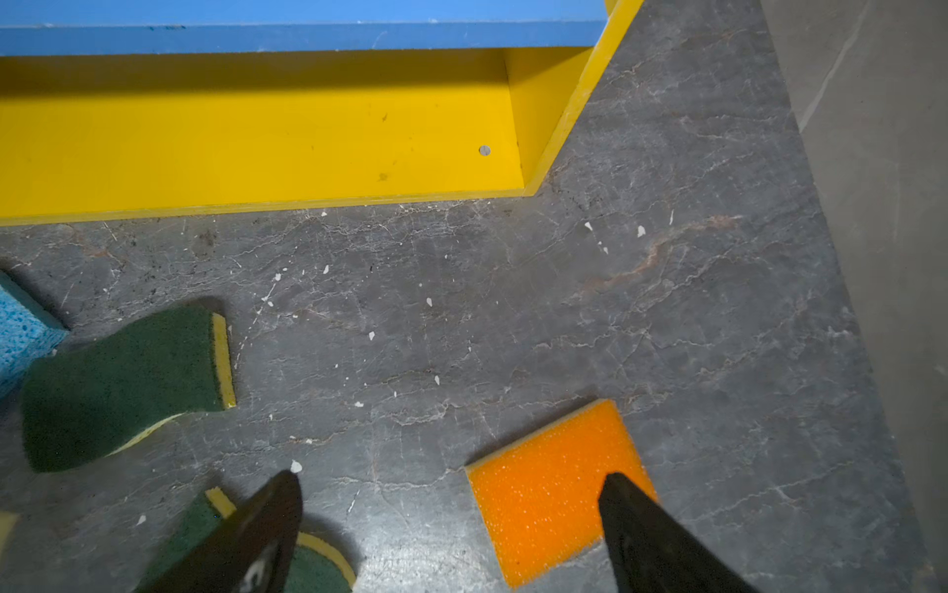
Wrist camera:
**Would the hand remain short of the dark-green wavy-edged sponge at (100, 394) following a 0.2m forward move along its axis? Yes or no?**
no

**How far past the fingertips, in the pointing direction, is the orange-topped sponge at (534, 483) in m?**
0.085m

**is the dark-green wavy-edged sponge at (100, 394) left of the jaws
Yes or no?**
yes

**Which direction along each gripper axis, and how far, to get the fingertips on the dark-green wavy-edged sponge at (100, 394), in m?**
left by 0.225m / down by 0.056m / forward by 0.097m

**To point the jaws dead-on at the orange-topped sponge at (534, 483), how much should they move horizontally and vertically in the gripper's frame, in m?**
right by 0.051m / down by 0.115m

